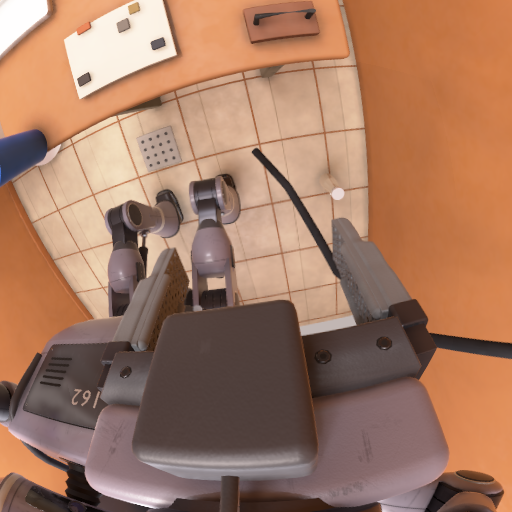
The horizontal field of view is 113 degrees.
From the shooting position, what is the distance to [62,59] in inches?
9.15

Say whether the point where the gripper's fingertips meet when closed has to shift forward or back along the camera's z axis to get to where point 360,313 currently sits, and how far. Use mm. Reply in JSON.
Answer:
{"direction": "back", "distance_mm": 47}

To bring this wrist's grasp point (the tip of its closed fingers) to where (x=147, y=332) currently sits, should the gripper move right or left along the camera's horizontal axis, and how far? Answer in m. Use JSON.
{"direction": "left", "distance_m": 0.046}

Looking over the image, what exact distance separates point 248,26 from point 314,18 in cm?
8.5

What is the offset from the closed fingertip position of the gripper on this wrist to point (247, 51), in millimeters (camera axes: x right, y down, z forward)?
(-11, -264, 106)

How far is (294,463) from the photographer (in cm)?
2.9

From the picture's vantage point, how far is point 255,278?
1510 millimetres

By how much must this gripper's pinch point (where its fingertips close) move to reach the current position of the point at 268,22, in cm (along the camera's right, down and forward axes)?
(1.6, -28.6, 7.0)

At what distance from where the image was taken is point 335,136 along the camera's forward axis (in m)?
1.058

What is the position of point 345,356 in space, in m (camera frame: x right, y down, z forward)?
(0.024, 0.027, 0.063)

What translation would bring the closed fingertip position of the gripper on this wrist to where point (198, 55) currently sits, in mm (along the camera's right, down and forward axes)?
(-75, -261, 106)

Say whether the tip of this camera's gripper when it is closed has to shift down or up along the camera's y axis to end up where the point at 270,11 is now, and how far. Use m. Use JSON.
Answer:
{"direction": "up", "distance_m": 0.300}

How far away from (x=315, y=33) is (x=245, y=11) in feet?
0.303

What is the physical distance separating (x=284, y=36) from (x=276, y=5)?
0.047 metres

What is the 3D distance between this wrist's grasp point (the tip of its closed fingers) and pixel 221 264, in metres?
0.535

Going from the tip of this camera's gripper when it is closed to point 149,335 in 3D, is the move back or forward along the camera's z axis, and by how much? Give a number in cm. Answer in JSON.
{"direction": "back", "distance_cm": 5.8}

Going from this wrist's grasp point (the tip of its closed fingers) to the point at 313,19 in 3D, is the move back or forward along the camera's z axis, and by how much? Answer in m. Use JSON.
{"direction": "forward", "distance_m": 0.066}

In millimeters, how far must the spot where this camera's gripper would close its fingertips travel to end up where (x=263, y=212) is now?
1135

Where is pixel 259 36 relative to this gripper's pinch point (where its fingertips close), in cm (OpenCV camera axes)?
(0.5, -26.9, 8.1)

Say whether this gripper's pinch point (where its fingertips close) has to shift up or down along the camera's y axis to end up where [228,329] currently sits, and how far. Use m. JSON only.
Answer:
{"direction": "down", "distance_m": 0.017}
